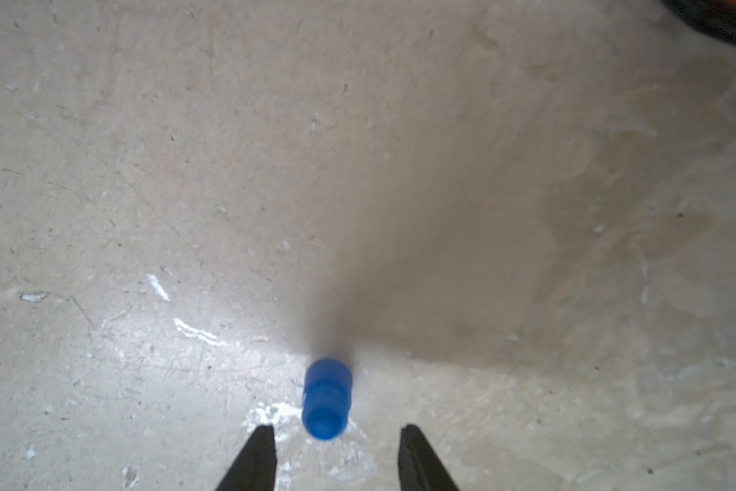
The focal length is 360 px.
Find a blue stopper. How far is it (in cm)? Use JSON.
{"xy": [328, 374], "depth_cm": 11.2}
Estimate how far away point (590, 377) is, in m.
0.12
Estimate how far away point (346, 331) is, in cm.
11.6
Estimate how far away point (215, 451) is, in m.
0.13
